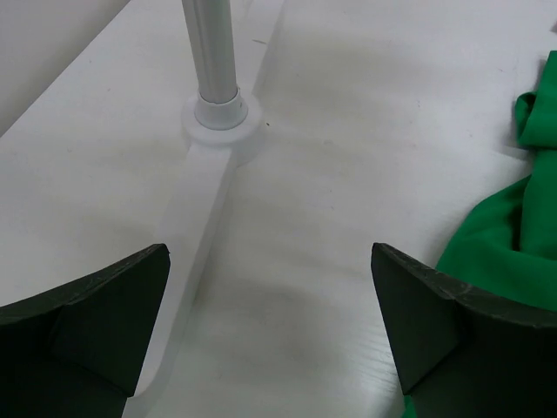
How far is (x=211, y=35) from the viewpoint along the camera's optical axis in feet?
0.61

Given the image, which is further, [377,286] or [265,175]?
[265,175]

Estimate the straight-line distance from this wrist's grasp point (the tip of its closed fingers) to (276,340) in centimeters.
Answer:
6.3

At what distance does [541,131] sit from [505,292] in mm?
132

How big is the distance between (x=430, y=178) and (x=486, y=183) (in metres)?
0.04

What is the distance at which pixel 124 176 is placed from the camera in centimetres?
24.5

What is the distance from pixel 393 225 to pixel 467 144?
3.56 inches

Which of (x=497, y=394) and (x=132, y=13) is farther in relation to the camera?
(x=132, y=13)

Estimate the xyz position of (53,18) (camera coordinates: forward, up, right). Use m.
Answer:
(0.301, 0.174, -0.203)

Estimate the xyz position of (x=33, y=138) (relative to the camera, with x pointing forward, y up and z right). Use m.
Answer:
(0.267, 0.060, -0.196)

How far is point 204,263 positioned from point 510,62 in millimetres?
297

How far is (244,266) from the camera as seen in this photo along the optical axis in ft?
0.67

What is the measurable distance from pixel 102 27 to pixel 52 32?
54mm

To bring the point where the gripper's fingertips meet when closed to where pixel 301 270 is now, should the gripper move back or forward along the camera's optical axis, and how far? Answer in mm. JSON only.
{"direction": "forward", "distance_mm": 53}

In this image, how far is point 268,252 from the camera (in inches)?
8.23

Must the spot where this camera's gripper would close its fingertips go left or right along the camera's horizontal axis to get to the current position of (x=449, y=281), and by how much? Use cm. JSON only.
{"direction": "right", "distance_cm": 5.4}

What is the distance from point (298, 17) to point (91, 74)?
199mm

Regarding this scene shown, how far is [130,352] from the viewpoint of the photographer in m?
0.11

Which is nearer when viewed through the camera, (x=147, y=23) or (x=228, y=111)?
(x=228, y=111)

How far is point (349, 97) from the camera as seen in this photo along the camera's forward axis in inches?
10.65

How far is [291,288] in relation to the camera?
198mm

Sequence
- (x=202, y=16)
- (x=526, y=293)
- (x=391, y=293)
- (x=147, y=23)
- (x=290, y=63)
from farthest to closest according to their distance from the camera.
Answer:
(x=147, y=23) > (x=290, y=63) > (x=202, y=16) > (x=526, y=293) > (x=391, y=293)

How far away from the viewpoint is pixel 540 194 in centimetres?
19.1

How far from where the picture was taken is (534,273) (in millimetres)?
156

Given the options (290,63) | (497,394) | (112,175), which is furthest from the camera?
(290,63)

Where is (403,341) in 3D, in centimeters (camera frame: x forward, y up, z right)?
(11.3, -4.3, 4.1)

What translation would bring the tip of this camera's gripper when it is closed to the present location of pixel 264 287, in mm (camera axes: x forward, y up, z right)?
(49, -27, -4)
